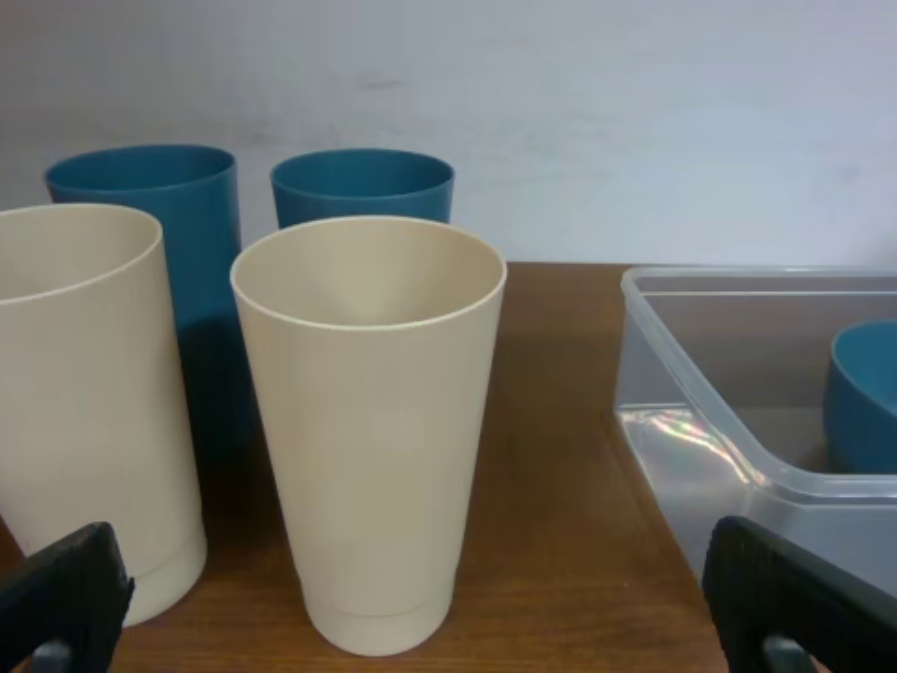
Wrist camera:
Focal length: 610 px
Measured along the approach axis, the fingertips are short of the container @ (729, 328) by 28 centimetres.
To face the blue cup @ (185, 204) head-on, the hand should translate 11 centimetres left and 0 centimetres up.
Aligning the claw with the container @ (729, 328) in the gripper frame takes 20 centimetres right and 9 centimetres down.
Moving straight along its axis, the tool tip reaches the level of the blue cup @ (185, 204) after 21 centimetres.
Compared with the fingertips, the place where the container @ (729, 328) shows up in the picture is higher.
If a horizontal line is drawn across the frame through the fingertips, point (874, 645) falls below it.
